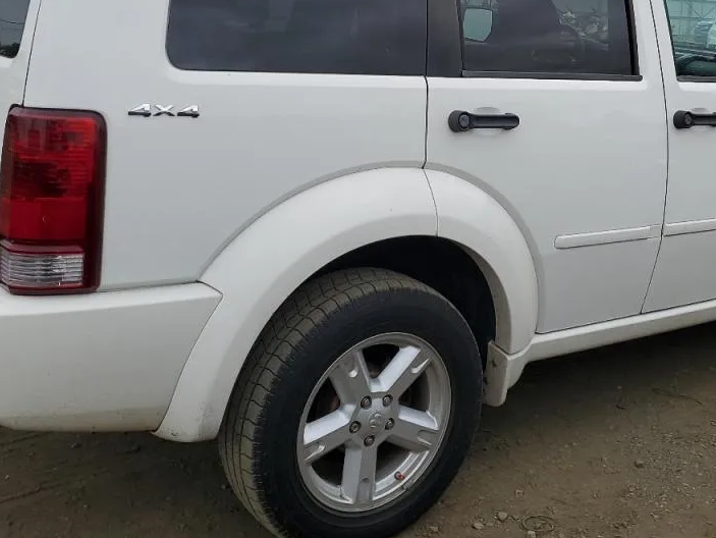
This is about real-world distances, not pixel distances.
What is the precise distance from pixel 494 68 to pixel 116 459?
1.91 m

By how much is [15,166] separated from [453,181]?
48.8 inches

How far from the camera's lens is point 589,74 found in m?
3.29

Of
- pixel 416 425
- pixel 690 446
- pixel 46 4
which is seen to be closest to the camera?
pixel 46 4

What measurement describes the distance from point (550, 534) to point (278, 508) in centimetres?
92

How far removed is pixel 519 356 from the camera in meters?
3.31

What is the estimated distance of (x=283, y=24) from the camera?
271 centimetres

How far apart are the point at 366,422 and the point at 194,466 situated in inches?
36.5

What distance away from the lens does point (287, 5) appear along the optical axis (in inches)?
107

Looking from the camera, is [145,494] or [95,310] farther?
[145,494]

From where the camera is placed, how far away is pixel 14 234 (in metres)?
2.48

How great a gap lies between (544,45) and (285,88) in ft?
3.37

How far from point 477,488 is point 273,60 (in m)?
1.66

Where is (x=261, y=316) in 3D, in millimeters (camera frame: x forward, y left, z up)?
(2683, 255, -124)

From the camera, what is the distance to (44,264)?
97.8 inches

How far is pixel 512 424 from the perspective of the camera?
393 cm

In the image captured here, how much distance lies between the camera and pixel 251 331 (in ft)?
8.78

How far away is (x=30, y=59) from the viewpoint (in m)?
2.45

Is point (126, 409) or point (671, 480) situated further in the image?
point (671, 480)

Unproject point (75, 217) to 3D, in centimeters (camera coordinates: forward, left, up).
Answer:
(246, 68, 13)

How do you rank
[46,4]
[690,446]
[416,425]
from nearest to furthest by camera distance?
[46,4] < [416,425] < [690,446]

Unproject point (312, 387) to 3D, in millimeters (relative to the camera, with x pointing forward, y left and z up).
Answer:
(2789, 124, -326)

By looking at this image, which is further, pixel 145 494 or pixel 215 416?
pixel 145 494
